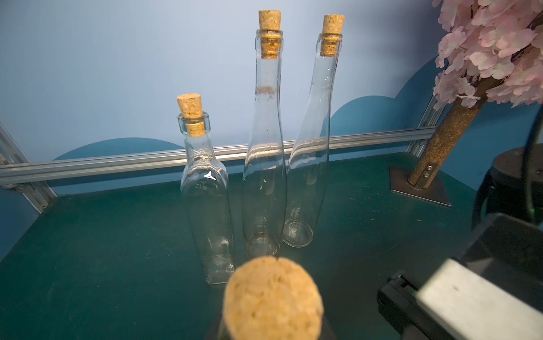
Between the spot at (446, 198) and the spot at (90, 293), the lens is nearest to the spot at (90, 293).
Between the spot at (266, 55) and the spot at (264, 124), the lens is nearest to the spot at (266, 55).
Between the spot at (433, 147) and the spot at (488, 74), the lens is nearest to the spot at (488, 74).
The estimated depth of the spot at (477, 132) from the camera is 57.9 cm.
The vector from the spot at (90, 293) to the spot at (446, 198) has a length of 81.5 cm.
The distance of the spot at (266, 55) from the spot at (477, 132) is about 74.9 cm.
